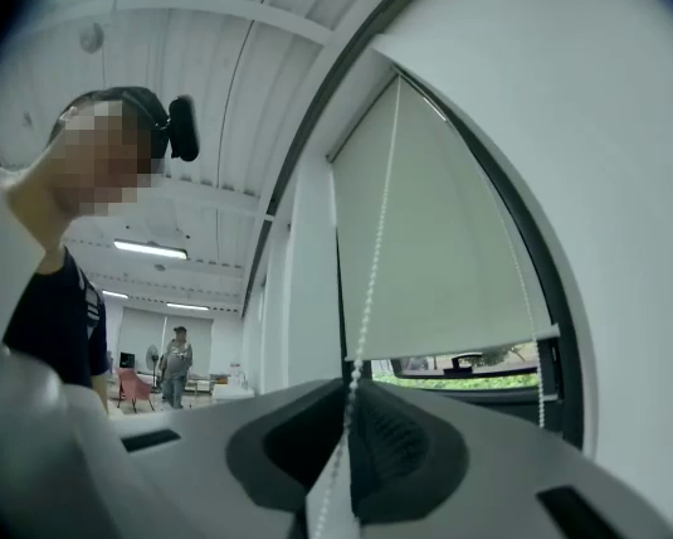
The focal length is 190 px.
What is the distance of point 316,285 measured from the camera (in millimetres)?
846

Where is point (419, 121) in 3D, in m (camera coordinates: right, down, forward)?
(0.306, -0.586, 0.603)

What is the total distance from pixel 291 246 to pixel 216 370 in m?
5.73

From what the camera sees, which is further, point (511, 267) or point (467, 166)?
point (467, 166)

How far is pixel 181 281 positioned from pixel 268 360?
3.75 m

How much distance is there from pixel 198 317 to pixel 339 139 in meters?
6.13

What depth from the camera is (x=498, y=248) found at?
0.33 m

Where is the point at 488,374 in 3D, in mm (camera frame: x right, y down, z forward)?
(496, 339, 450)

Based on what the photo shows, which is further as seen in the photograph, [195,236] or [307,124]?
[195,236]

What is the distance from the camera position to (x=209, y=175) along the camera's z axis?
5.511ft

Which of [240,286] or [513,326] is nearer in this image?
[513,326]

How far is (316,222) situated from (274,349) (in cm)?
106.9

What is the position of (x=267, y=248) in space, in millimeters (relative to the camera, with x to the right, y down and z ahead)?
(-923, -283, 2488)

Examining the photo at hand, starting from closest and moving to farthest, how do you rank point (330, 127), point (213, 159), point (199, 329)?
point (330, 127) < point (213, 159) < point (199, 329)

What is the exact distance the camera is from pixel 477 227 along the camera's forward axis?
385 millimetres

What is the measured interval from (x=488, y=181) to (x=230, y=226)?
2.69 meters

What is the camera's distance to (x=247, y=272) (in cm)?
316.1

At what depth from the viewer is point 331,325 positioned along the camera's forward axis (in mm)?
801

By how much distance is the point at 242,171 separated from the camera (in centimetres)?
170.5

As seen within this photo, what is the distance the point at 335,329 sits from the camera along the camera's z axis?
803 millimetres

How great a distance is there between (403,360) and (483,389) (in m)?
0.50

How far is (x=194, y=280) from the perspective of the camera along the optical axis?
3668 millimetres

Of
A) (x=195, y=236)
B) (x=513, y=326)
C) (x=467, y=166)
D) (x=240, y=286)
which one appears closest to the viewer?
(x=513, y=326)
